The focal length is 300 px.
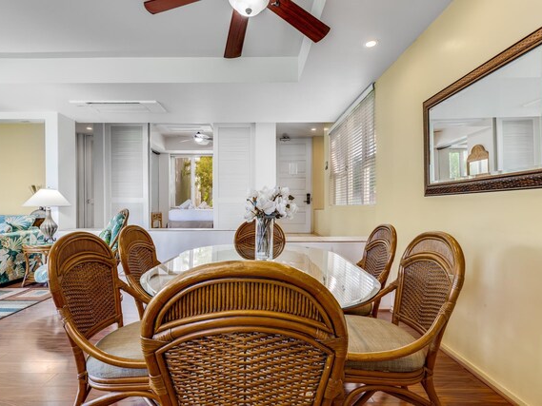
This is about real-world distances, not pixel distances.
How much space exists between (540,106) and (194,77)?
2919 millimetres

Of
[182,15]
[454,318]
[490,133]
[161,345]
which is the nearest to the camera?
[161,345]

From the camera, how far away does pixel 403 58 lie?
8.95 ft

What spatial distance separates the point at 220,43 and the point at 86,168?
4984mm

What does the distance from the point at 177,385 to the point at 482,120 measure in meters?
1.97

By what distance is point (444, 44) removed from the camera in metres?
2.16

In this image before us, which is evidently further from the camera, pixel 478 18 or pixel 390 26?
pixel 390 26

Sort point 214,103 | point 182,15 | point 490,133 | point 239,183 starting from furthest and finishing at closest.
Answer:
point 239,183 > point 214,103 > point 182,15 > point 490,133

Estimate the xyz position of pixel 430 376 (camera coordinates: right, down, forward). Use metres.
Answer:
(0.60, 0.66, 1.17)

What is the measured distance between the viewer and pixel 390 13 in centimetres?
213

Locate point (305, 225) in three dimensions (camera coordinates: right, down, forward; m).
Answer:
(0.81, 0.55, 7.29)

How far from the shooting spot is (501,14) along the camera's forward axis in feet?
5.44

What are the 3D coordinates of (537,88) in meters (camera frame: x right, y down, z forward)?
(1.20, -0.51, 1.41)

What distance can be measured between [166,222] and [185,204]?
60.4 inches

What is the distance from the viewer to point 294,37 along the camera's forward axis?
2.87m

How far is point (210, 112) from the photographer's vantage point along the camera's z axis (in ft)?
14.6

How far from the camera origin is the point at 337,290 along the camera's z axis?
4.02 feet

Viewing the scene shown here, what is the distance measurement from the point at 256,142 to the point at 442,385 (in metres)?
4.32

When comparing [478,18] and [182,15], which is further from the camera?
[182,15]

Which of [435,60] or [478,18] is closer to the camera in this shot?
[478,18]

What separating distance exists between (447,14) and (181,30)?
84.0 inches

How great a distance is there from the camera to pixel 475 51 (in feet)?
6.10

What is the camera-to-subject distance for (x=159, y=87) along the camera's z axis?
3.39 meters
